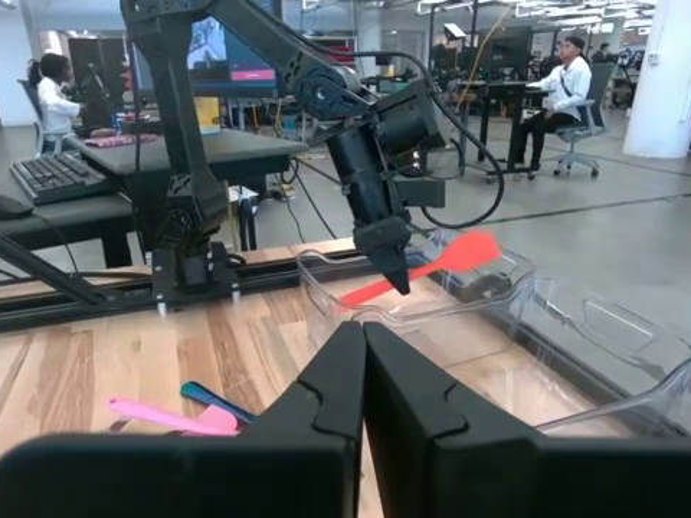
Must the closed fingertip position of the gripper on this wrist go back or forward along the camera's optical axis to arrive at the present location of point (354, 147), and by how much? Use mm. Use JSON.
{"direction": "forward", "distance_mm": 423}

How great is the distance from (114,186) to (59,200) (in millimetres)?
109

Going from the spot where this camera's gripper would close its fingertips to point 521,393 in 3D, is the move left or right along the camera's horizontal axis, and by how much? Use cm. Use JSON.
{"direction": "right", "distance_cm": 18.1}

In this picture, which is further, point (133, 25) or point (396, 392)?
point (133, 25)

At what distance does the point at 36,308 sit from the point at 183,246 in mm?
219

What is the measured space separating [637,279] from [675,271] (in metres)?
0.32

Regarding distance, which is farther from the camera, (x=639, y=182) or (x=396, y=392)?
(x=639, y=182)

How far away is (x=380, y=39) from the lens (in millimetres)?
5526

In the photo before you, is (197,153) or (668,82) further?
(668,82)

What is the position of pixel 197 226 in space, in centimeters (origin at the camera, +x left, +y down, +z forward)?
(20.4, -4.5, 63.7)

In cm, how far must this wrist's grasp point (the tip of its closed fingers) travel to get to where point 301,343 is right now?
48.8

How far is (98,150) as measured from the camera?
3.451 ft

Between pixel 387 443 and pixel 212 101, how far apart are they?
1316 millimetres

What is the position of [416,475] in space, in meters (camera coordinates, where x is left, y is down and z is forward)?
(-0.010, 0.030, 0.066)

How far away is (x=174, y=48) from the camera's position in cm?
57.5

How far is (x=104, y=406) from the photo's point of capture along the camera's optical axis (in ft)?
1.53

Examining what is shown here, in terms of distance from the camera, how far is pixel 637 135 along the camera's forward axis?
5.68m

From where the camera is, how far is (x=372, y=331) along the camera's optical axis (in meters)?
0.10

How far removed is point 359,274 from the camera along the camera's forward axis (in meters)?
0.78

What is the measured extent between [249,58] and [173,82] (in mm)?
364

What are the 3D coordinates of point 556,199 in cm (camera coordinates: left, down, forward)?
(-189.3, -53.9, 433.6)

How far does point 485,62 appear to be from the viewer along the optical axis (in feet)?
15.90

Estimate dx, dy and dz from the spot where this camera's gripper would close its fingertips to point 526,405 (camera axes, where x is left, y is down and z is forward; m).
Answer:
(-0.179, 0.130, 0.379)

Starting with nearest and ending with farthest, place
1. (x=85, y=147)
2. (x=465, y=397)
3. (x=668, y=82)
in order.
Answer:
(x=465, y=397) < (x=85, y=147) < (x=668, y=82)

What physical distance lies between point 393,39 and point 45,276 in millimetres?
5626

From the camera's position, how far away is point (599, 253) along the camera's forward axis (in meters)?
3.20

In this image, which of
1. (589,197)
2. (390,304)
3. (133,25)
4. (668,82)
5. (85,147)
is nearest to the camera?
(133,25)
